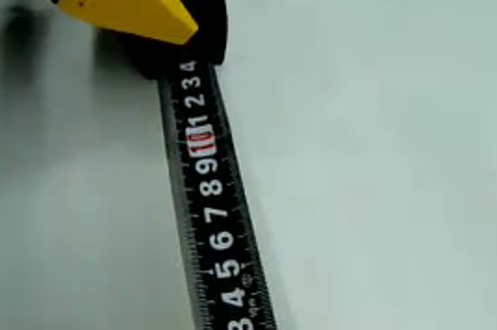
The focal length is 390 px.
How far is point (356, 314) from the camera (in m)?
0.133
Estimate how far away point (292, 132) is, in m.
0.159
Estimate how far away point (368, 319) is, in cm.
13.3
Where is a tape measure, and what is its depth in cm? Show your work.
Pixel: (227, 282)
Edges: (185, 252), (253, 235)
Size in pixels = sqrt((253 - 185)^2 + (252 - 235)^2) = 70 px
Real size: about 2.2 cm
Depth = focal length * real size / size in pixels = 390 * 2.2 / 70 = 12.3 cm
